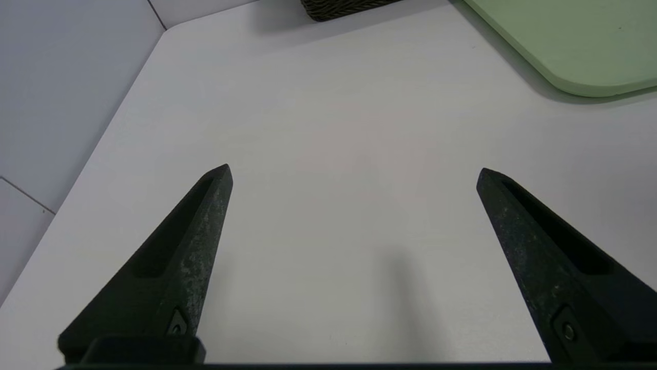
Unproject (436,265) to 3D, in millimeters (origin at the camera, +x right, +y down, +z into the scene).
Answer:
(59, 43, 180)

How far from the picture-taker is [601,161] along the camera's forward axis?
0.199 metres

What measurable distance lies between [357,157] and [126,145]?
250 millimetres

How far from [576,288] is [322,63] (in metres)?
0.331

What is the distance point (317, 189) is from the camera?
0.782 feet

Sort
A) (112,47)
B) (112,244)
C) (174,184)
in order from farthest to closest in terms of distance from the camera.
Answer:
(112,47), (174,184), (112,244)

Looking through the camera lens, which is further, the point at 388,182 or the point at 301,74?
the point at 301,74

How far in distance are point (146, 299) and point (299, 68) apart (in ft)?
1.093

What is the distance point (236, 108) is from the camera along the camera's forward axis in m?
0.338

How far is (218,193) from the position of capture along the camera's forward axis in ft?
0.358

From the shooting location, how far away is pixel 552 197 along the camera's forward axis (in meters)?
0.191

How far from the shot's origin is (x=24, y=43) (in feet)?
0.998

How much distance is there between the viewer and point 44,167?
0.973 feet

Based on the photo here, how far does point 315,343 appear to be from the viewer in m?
0.168

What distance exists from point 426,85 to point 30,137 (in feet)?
1.154

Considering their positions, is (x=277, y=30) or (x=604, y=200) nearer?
(x=604, y=200)

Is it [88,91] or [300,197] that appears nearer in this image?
[300,197]

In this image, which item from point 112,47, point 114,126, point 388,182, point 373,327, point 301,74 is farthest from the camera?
point 112,47

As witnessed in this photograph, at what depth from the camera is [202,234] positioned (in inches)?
3.67

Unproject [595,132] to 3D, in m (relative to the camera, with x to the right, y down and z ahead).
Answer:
(0.175, -0.035, 0.214)

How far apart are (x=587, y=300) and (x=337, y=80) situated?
0.292 meters

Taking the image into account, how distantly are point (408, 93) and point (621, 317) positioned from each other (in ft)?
0.815

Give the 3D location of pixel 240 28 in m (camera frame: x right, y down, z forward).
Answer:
(-0.129, -0.234, 0.484)
